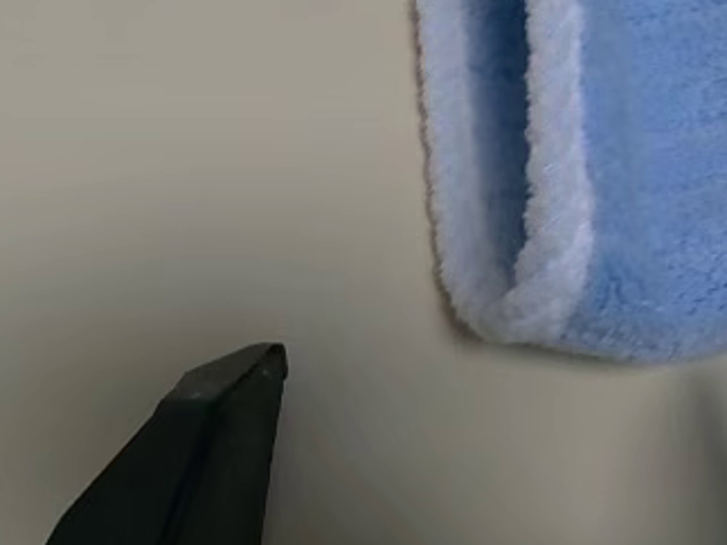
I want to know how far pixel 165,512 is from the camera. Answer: 8.1 centimeters.
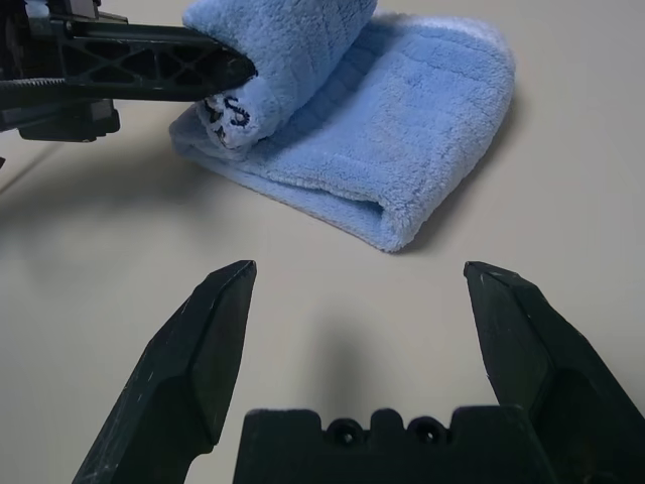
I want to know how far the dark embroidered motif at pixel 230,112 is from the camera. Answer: 19.5 centimeters.
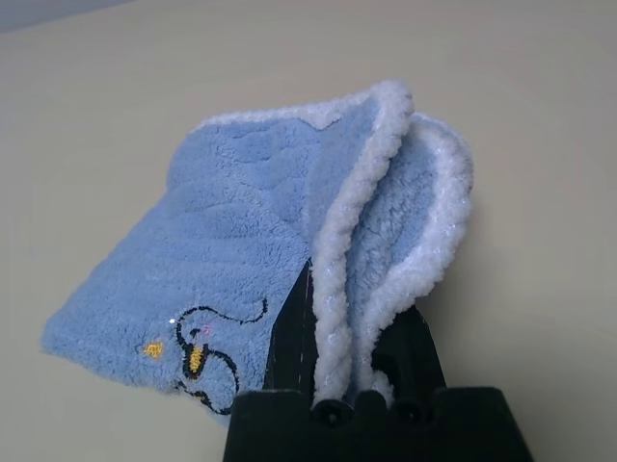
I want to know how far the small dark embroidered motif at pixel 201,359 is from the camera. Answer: 13.2 centimeters.
